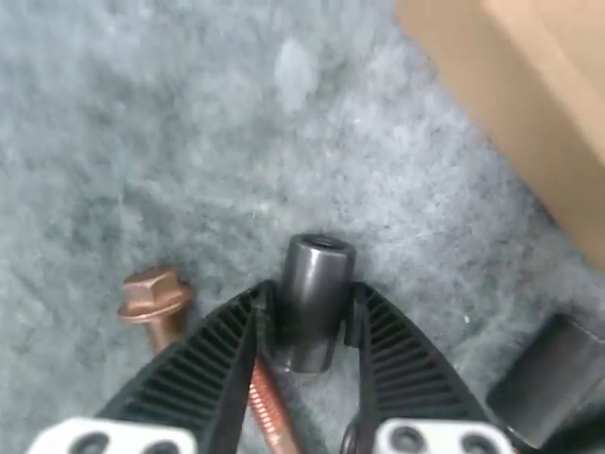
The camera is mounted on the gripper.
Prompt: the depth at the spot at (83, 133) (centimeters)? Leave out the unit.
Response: 13

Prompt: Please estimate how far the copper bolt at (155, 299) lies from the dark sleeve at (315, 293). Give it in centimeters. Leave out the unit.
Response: 5

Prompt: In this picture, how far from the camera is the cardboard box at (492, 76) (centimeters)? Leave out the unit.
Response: 11

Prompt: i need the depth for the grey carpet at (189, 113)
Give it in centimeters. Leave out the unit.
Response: 13

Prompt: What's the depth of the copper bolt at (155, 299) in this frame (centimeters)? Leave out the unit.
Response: 13

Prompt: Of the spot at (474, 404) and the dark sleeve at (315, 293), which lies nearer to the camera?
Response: spot at (474, 404)

